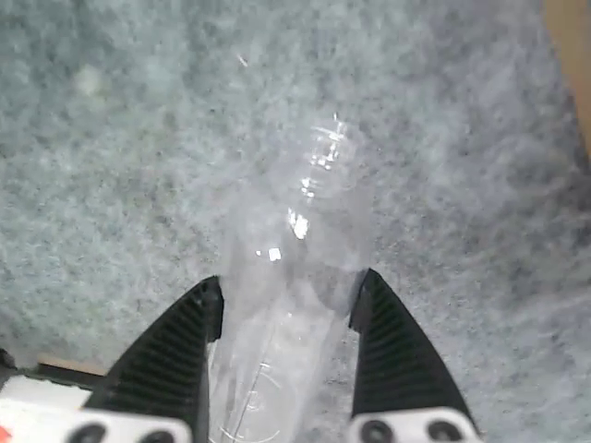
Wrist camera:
1. Could you figure out which of the spot at (308, 206) and the spot at (81, 281) is farther away?
The spot at (81, 281).
2. Could you figure out which of the spot at (60, 40) and the spot at (452, 289) is farther away?
The spot at (452, 289).
3. Could you figure out which of the spot at (117, 216) and the spot at (355, 43) is farther away?
The spot at (117, 216).
4. Can you tell how far the spot at (204, 310) is from the camera?
~115 millimetres.
5. If you stretched a string from the spot at (204, 310) straight to the spot at (308, 206), how long would it be?
~51 millimetres.
6. Find the distance between the spot at (60, 40) and the spot at (355, 43).
~89 millimetres.
